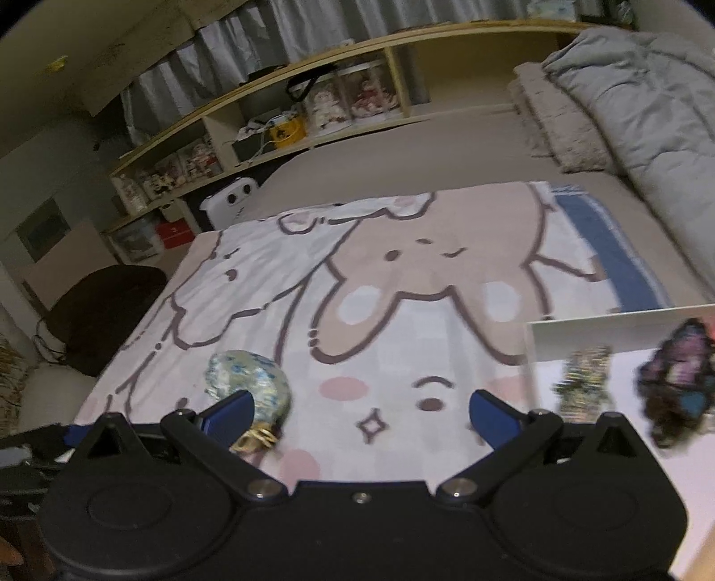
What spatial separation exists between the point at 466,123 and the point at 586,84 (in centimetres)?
41.3

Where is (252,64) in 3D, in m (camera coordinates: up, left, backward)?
(1.066, 0.489, -1.095)

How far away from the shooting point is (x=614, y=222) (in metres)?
0.372

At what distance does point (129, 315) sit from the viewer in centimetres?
96.5

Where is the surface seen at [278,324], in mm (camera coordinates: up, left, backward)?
(-19, 110, -413)

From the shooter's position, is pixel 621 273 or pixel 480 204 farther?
pixel 480 204

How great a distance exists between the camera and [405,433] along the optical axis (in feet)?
0.882

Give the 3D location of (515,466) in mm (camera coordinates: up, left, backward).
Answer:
(-34, -33, -61)

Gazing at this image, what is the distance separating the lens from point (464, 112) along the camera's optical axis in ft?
2.849

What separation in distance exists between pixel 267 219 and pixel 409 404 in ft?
1.627

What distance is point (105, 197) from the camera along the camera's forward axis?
5.813 feet

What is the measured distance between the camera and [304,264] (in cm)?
49.8

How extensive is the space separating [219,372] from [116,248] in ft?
5.945

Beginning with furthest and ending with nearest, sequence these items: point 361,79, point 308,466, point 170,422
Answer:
point 361,79
point 308,466
point 170,422

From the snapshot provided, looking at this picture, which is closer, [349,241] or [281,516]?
[281,516]

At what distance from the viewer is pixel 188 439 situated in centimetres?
7.0

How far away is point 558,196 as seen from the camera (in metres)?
0.446

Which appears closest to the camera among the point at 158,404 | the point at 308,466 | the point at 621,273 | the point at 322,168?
the point at 308,466

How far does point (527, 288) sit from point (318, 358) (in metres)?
0.243

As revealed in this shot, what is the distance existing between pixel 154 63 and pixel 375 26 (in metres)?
1.053

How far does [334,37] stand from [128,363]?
1.290m

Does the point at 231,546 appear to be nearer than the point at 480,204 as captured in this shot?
Yes

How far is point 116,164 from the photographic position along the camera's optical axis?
1151mm
